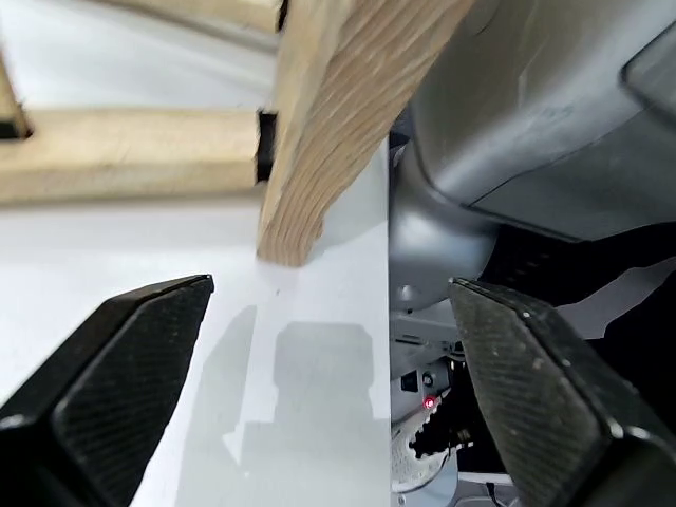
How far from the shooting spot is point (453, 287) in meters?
0.096

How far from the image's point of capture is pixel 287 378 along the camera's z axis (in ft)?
0.440

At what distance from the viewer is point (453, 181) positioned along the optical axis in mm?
177

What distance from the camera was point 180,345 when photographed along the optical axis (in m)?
0.082

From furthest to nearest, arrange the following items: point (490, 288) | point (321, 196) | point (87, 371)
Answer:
point (321, 196), point (490, 288), point (87, 371)

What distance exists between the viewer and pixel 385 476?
12.8 centimetres

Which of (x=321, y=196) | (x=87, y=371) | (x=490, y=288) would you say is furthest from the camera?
(x=321, y=196)

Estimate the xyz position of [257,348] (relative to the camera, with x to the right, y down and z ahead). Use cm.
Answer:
(-3.5, 3.3, 13.6)

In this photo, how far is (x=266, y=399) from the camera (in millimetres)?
128

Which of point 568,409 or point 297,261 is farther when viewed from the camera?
point 297,261

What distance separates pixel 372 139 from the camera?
0.103m

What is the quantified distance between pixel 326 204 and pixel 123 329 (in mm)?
84

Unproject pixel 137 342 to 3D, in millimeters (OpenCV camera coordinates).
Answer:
(-40, 15, 64)

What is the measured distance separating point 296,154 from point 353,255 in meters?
0.077

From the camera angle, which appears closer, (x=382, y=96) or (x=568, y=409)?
(x=568, y=409)

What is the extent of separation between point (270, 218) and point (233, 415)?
0.079 meters

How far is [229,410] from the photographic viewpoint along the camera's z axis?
123mm

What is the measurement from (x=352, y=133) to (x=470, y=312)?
0.064 meters

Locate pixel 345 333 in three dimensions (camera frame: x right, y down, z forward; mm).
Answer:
(3, 30, 151)

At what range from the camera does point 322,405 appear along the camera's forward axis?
13.3cm

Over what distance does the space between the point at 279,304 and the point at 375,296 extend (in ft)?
0.163

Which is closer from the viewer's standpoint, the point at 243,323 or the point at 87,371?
the point at 87,371

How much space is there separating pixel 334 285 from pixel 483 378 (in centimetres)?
9.1
